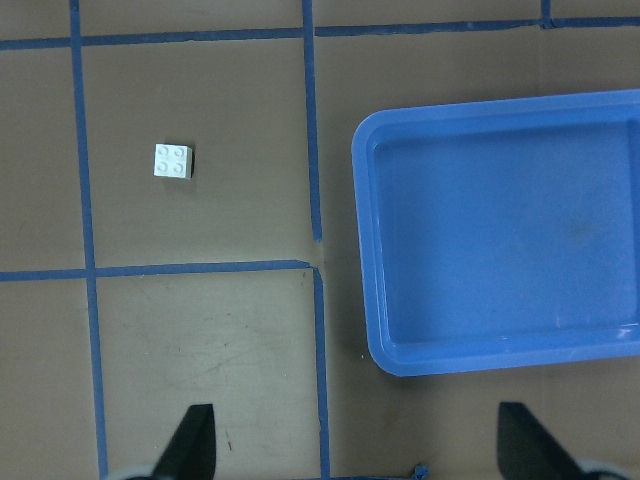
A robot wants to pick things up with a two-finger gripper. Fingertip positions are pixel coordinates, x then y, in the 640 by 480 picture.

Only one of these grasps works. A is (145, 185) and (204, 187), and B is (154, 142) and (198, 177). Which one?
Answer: B

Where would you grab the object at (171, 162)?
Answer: [[148, 161], [200, 163]]

